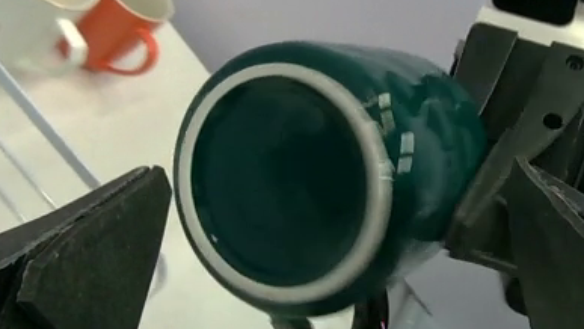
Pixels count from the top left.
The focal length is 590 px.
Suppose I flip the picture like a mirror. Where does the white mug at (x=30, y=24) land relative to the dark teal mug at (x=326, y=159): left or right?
right

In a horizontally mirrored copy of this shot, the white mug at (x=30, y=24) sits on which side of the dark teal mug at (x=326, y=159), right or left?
right

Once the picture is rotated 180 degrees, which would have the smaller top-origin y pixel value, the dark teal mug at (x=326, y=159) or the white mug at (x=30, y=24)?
the dark teal mug

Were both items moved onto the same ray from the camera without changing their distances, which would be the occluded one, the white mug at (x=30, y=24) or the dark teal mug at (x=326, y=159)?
the white mug

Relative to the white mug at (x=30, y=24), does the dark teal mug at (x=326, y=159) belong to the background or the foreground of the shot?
the foreground

